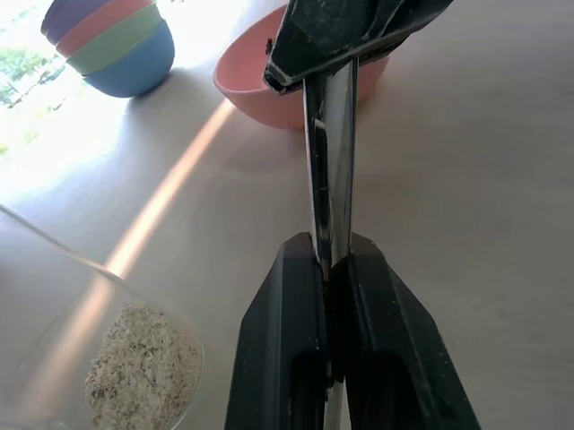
Estimate, in the real 3D scene, the distance from the spoon at column 329, row 161 to the point at column 521, row 325. Reply in plain English.
=> Estimated: 10.4 cm.
What distance is the spoon at column 329, row 161 from the camera at? Reply in plain English.
=> Looks like 7.3 cm.
Which of the two, the point at column 352, row 95 or the point at column 195, row 384, is further from the camera? Reply in plain English.
=> Farther: the point at column 195, row 384
What's the distance from my viewpoint to the point at column 30, row 210? Reply in plain English.
=> I'd say 39.4 cm.
Depth-wise, which is further back, the point at column 521, row 334 or the point at column 154, row 157? Reply in plain English.
=> The point at column 154, row 157, it's more distant.
